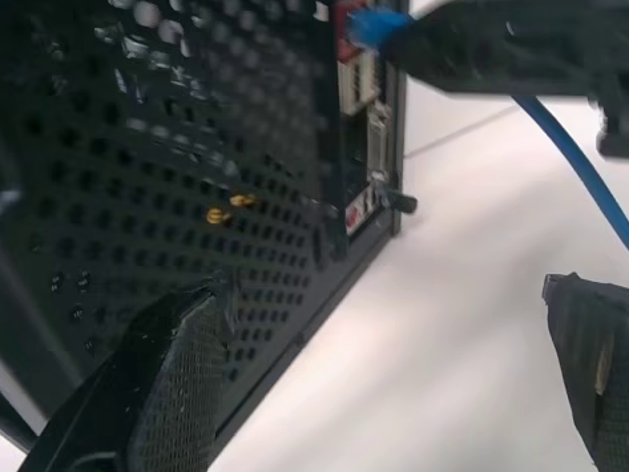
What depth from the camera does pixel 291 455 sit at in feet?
0.643

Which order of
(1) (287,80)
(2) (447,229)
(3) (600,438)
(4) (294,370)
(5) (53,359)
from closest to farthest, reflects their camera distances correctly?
(3) (600,438), (5) (53,359), (1) (287,80), (4) (294,370), (2) (447,229)

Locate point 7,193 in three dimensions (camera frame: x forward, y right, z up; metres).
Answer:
(0.104, -0.059, 0.008)

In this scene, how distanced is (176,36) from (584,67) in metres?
0.098

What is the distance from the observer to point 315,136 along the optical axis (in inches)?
7.53

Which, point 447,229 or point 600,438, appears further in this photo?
point 447,229

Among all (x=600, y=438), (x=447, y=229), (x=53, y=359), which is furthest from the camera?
(x=447, y=229)

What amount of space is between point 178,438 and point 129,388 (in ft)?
0.039

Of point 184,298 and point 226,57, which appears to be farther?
point 226,57

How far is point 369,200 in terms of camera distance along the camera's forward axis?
9.79 inches

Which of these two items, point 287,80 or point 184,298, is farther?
point 287,80

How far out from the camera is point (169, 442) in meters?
0.069

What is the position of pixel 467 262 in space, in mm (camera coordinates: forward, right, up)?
(269, 79, -14)

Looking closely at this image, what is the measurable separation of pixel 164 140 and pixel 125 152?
0.038ft

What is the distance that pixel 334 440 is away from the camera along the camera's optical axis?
199mm

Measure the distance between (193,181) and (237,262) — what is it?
37 mm

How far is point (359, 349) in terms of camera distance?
0.762 ft

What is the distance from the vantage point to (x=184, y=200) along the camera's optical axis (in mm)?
145

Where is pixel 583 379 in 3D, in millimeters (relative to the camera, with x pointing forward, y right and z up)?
(83, 44, -24)

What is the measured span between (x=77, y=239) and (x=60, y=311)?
1.7 cm

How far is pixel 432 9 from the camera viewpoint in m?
0.153

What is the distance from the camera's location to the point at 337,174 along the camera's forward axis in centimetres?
20.9

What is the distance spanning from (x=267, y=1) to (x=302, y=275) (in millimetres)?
105
